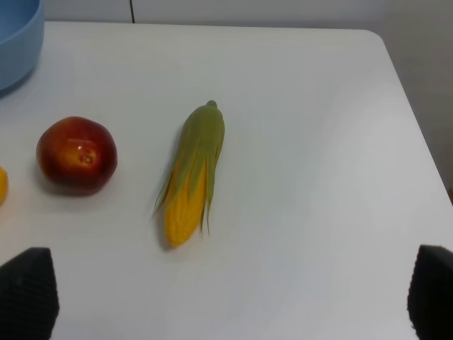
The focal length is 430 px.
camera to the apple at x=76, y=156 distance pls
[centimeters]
41.7 cm.
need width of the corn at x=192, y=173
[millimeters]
49 mm.
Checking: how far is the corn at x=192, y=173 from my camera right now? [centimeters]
44.2 cm.
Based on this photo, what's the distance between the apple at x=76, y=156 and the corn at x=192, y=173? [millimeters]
113 mm.
